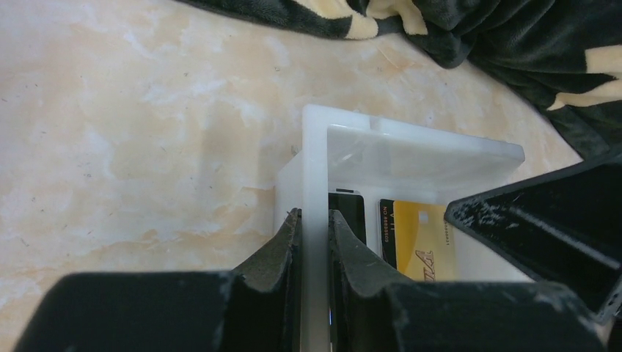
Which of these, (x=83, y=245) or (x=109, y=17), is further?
(x=109, y=17)

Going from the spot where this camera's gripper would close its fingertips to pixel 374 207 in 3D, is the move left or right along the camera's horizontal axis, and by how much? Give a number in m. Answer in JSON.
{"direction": "right", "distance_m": 0.041}

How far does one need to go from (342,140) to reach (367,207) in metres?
0.083

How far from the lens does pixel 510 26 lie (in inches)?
10.81

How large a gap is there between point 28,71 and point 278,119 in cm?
13.4

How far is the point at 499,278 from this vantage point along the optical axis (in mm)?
220

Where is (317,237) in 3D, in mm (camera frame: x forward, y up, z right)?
(123, -24, 0)

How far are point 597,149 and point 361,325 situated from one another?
1.697 feet

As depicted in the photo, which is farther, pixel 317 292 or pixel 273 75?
pixel 273 75

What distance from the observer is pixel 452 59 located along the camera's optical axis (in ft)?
1.037

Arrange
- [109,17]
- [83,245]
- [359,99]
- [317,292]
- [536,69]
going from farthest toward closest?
1. [536,69]
2. [359,99]
3. [109,17]
4. [83,245]
5. [317,292]

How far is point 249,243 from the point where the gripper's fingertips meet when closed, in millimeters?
59

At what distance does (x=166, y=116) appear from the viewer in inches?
7.22

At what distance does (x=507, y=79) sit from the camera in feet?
1.184

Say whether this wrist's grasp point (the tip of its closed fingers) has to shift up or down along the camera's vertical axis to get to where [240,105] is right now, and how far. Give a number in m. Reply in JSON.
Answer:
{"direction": "up", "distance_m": 0.065}

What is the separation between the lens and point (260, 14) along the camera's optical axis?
0.223 m

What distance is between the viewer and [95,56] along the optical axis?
0.570 feet

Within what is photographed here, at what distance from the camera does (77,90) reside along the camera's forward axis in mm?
165

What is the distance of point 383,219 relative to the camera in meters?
0.222

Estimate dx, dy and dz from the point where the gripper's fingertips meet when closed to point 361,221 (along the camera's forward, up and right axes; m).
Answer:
(0.057, -0.010, 0.029)

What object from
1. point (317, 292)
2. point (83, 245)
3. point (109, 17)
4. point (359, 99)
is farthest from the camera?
point (359, 99)

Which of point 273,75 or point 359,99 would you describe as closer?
point 273,75

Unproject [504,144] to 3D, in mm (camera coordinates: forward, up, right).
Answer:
(188, 19, 113)

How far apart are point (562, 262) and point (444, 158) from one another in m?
0.074

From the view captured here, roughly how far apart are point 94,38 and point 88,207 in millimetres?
96

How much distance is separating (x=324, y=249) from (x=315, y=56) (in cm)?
17.6

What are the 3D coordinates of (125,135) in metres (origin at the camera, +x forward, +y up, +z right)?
(0.171, 0.022, -0.103)
